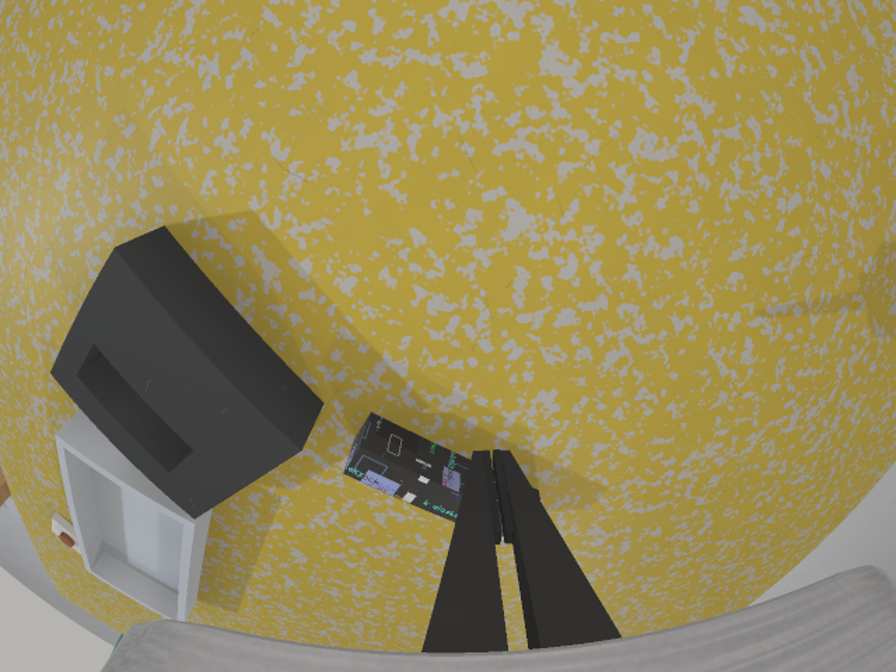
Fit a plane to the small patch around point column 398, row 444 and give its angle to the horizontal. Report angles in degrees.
90
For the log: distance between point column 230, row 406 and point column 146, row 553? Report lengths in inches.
11.5
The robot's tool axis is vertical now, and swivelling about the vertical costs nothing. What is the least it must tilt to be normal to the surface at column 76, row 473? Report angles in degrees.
89
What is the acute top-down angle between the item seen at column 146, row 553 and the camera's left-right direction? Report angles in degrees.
62
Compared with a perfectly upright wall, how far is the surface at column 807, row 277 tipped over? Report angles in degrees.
90
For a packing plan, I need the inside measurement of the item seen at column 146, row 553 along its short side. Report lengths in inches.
4.3
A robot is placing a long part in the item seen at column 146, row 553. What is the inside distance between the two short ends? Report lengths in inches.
8.4
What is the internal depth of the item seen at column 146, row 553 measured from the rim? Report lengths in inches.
1.2
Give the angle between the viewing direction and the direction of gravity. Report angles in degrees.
26
